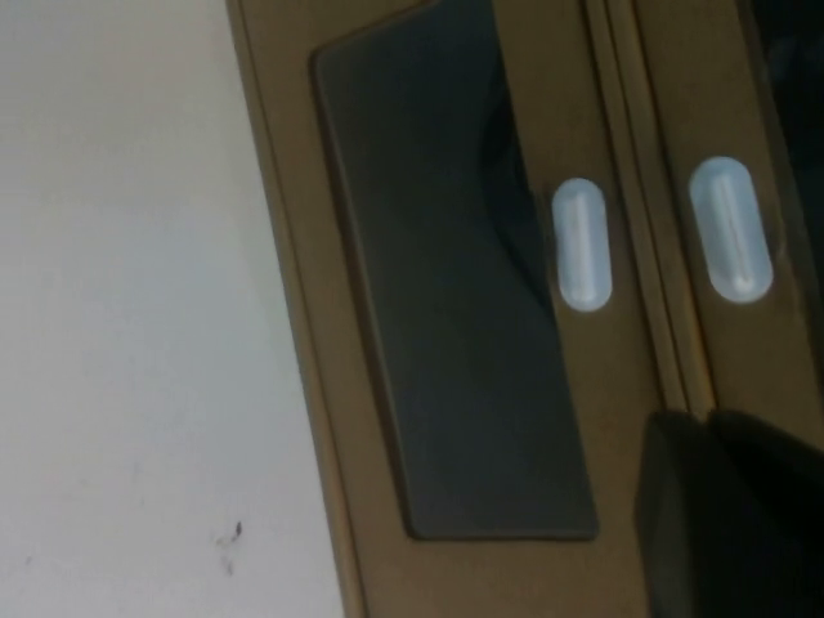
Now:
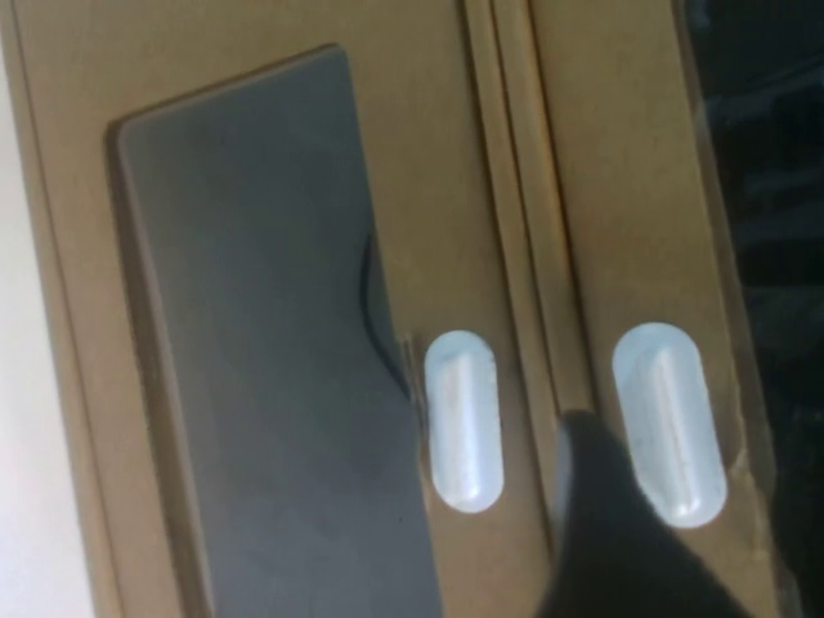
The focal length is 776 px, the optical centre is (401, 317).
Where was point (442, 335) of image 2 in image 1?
[564, 183]
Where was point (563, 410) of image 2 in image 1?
[654, 227]
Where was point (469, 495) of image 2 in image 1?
[587, 298]
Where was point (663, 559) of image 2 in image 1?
on the gripper
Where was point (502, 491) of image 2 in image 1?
[611, 294]
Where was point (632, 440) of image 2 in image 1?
[707, 245]
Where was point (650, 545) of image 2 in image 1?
on the gripper
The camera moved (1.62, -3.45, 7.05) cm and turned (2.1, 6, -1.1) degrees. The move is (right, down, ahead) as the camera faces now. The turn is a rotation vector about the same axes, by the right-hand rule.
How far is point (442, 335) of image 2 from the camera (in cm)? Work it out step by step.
In image 1: (564, 183)
Lens distortion: small
With the camera's turn undone = (564, 183) rotated by (-2.1, -6, 1.1) degrees = (482, 216)
Disparity in y = 216 - 335 = -119 px
Pixels from centre = 216 - 317 = -101 px
Depth = (focal length · move down - pixels from centre · move ahead) / disparity = (776 · (-3.45) - (-101) · 7.05) / (-119) = (-2677.2 - (-712.05)) / (-119) = -1965.15 / (-119) = 16.5 cm
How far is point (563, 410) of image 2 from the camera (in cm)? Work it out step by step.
In image 1: (654, 227)
Lens distortion: small
With the camera's turn undone = (654, 227) rotated by (-2.1, -6, 1.1) degrees = (567, 262)
Disparity in y = 262 - 410 = -148 px
Pixels from centre = 262 - 317 = -55 px
Depth = (focal length · move down - pixels from centre · move ahead) / disparity = (776 · (-3.45) - (-55) · 7.05) / (-148) = (-2677.2 - (-387.75)) / (-148) = -2289.45 / (-148) = 15.5 cm
